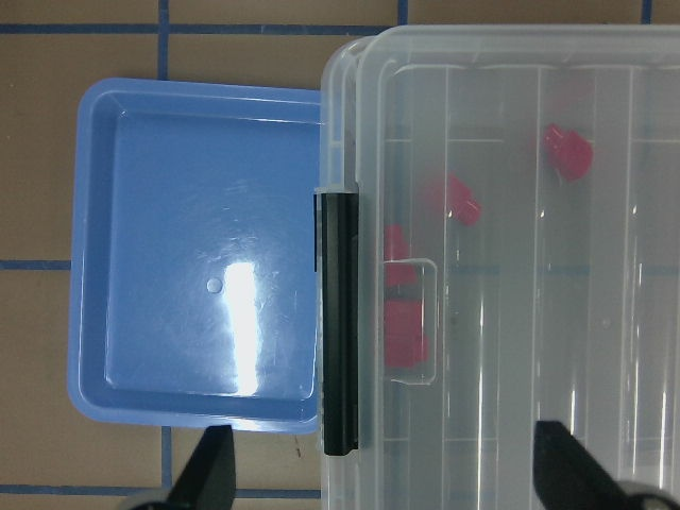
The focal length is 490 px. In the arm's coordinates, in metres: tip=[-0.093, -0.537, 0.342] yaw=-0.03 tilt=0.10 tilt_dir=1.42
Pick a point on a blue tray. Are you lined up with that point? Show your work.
Blue tray: at (192, 334)
Where the gripper would land: (360, 340)
Gap right in the image ≈ -0.165 m
Gap up in the image ≈ -0.020 m
Image right, in the arm's axes = (cos(yaw), sin(yaw)) = (cos(-0.03), sin(-0.03)) = (1.000, -0.030)
Image up, in the arm's axes = (-sin(yaw), cos(yaw)) = (0.030, 1.000)
Move = gap right · image right + gap up · image up = -0.165 · (1.000, -0.030) + (-0.020) · (0.030, 1.000) = (-0.166, -0.015) m
Target = tip + move = (-0.093, -0.537) + (-0.166, -0.015) = (-0.259, -0.552) m
Distance to move = √((-0.166)² + (-0.015)²) = 0.167 m
Lined up (within 0.02 m)? 0.167 ≥ 0.02, so no
